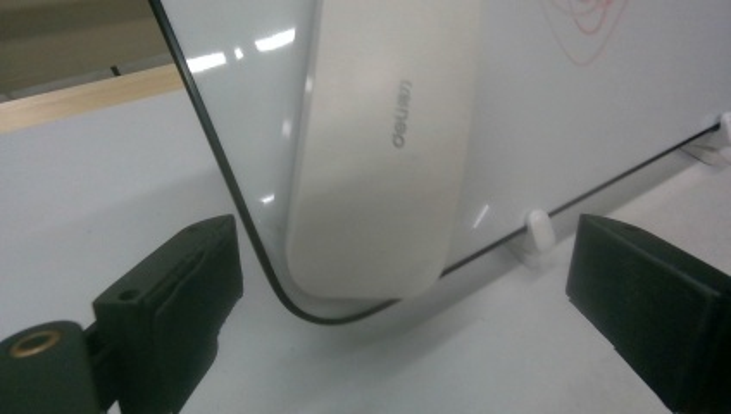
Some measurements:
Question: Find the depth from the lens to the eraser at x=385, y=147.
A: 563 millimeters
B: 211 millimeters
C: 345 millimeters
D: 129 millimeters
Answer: D: 129 millimeters

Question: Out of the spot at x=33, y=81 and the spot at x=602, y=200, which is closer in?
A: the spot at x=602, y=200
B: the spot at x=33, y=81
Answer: A: the spot at x=602, y=200

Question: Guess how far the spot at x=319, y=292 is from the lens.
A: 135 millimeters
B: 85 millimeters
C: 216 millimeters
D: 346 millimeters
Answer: A: 135 millimeters

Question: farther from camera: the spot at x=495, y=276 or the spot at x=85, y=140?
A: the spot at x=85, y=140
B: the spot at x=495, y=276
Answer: A: the spot at x=85, y=140

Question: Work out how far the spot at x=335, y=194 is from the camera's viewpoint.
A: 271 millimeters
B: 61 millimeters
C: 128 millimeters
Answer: C: 128 millimeters

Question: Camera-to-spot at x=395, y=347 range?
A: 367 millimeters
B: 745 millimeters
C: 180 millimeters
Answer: C: 180 millimeters

